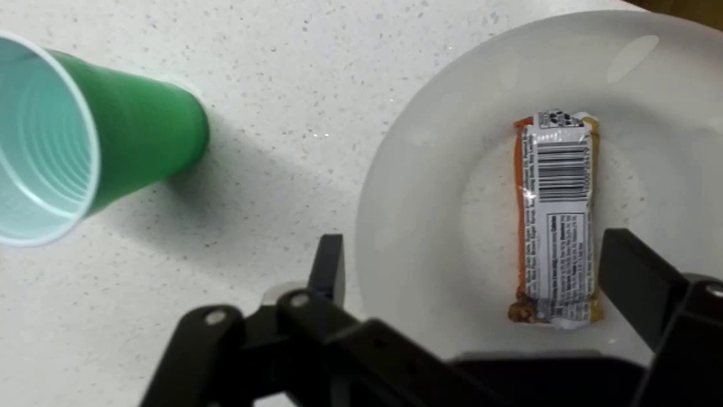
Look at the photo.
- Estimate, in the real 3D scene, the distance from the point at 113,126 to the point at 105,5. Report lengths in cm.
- about 15 cm
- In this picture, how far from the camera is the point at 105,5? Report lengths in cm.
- about 31 cm
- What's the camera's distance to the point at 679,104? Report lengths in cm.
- about 22 cm
